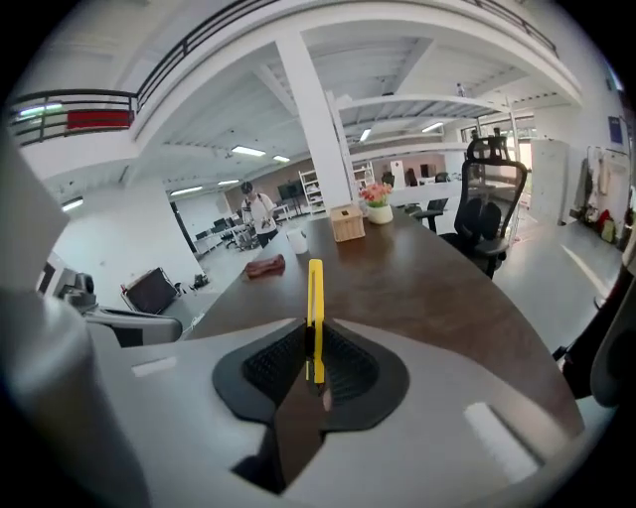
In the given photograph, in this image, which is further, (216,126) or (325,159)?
(216,126)

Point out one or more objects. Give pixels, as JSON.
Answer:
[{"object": "utility knife", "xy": [313, 308]}]

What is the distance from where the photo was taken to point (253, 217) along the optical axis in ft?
6.583

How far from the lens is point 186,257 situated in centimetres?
257.3

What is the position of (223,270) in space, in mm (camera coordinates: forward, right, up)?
(3048, -2157, -471)

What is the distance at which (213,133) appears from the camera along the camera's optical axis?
1.774 meters

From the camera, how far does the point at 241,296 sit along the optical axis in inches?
17.01

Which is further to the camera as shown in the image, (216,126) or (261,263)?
(216,126)

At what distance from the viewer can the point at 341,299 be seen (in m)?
0.332

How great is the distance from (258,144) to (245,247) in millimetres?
2740

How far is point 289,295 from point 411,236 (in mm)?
443

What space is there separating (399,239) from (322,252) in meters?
0.281

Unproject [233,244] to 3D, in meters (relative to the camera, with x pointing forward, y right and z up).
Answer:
(4.722, -2.915, 0.178)

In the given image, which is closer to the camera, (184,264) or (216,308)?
(216,308)

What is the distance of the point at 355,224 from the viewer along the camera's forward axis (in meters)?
0.545

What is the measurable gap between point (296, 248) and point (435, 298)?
46.5 centimetres

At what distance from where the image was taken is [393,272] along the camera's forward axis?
355mm

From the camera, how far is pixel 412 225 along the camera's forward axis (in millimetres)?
532
